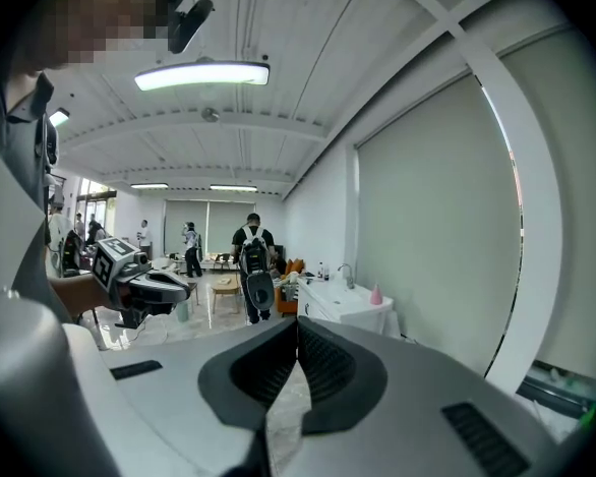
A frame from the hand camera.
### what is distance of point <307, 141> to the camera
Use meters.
The depth is 2.311 meters.

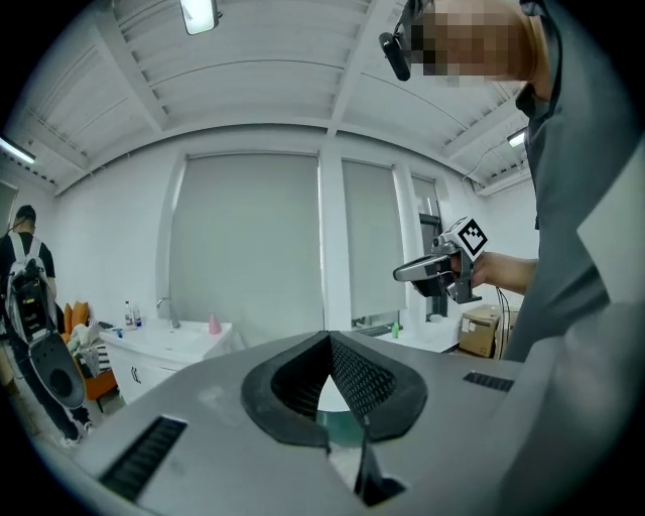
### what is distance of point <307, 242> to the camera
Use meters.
The depth is 1.455 meters.

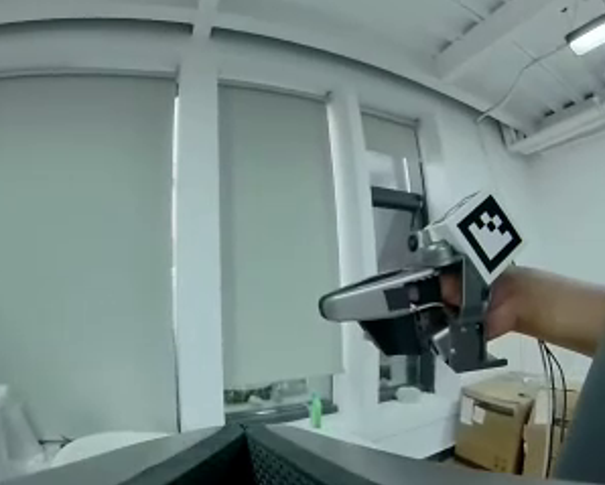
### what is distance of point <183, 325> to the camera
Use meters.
The depth is 1.284 meters.

